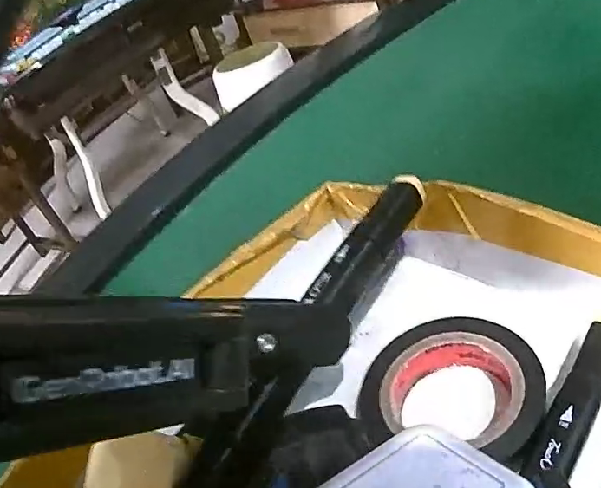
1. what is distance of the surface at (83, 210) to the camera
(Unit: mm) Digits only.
2194
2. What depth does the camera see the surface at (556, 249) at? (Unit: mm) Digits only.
169
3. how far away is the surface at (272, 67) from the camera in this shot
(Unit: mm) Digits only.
1684
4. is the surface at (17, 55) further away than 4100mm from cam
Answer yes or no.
No.
